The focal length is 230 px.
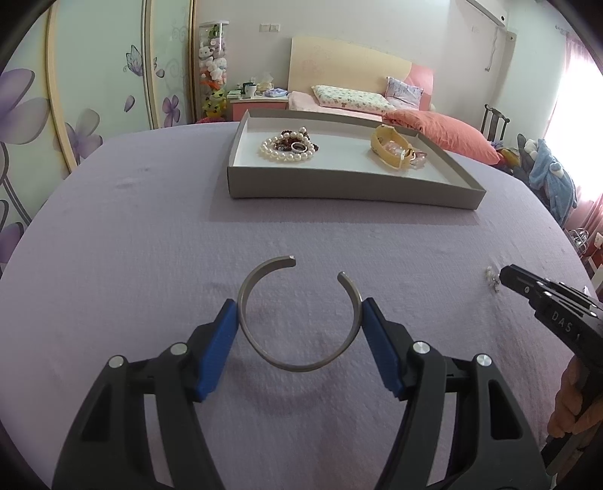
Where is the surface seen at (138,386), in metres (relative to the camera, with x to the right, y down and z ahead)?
(-0.057, 0.050, 0.055)

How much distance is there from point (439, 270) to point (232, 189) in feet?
0.664

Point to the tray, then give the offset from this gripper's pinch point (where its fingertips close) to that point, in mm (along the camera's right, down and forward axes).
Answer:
(339,188), offset (38, -90, 86)

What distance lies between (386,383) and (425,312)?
0.331ft

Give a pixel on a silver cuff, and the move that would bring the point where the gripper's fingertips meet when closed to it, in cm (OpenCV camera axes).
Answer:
(297, 367), offset (-0.1, 2.4, -2.9)

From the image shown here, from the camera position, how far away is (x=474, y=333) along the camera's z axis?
13.8 centimetres

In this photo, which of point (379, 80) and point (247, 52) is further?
point (379, 80)

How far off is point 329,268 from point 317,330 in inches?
1.98

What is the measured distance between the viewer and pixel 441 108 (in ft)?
6.460

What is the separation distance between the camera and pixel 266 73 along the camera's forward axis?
64.49 inches

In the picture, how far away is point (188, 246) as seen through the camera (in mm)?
170

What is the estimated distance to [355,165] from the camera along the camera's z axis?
0.285 m

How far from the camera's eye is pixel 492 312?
0.499ft

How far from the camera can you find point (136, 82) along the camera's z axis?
772 mm

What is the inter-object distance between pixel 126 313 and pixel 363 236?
19.8 cm

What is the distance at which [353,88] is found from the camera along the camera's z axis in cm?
176.6

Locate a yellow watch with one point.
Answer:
(384, 149)

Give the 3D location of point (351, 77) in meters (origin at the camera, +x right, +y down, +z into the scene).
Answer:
(0.464, -1.553, 1.685)

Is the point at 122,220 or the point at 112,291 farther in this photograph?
the point at 122,220

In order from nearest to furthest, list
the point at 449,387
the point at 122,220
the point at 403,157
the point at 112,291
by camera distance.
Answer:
the point at 449,387, the point at 112,291, the point at 122,220, the point at 403,157
